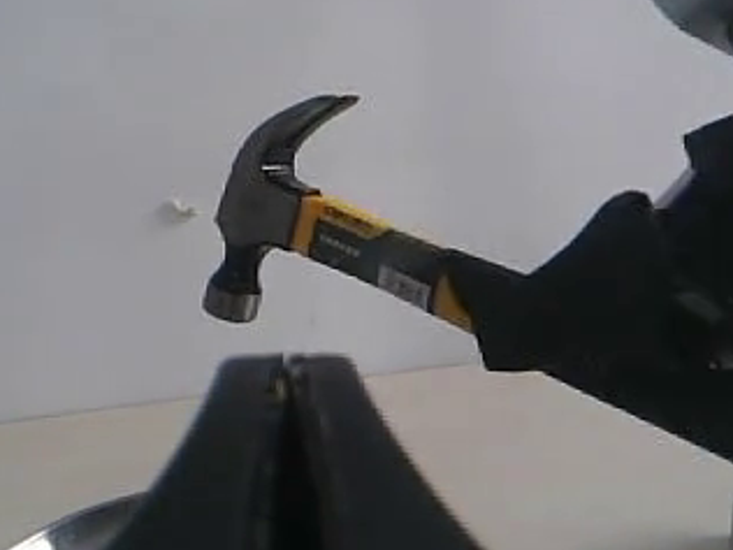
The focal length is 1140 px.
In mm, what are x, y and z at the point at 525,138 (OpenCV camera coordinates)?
(104, -90, 755)

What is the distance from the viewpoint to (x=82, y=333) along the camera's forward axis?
0.696 metres

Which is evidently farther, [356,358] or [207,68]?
[356,358]

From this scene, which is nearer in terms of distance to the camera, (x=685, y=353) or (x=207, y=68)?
(x=685, y=353)

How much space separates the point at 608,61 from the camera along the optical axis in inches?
29.74

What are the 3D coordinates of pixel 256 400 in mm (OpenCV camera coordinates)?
(-10, 11, 105)

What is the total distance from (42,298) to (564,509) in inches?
12.54

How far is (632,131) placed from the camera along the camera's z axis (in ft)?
2.563

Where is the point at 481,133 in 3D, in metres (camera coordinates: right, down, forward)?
(0.075, -0.092, 0.742)

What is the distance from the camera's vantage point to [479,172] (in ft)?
2.467

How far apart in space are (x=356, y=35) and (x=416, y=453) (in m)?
0.250

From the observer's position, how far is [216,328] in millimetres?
727

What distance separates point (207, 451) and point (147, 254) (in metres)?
0.610

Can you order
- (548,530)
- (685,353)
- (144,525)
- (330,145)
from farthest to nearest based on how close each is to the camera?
(330,145) → (548,530) → (685,353) → (144,525)

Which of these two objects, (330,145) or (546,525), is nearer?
(546,525)

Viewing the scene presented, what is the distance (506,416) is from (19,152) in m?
0.336

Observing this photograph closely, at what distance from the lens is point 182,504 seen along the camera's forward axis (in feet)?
0.286

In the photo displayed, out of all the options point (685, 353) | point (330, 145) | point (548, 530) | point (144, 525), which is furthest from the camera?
point (330, 145)

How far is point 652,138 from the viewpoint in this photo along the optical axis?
0.789 metres

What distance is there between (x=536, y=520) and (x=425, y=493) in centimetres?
54.4

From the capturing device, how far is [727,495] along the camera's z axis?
65.3 centimetres

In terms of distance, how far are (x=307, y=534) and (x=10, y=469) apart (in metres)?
0.589

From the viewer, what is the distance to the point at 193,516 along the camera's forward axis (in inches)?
3.38
